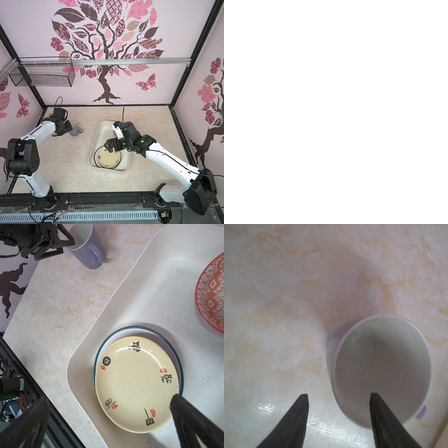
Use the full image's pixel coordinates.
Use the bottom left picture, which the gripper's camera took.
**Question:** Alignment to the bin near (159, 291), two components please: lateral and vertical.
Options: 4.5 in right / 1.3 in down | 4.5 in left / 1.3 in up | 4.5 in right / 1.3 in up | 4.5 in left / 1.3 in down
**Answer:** 4.5 in right / 1.3 in up

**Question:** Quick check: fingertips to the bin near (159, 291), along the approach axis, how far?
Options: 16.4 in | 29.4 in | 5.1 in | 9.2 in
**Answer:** 9.2 in

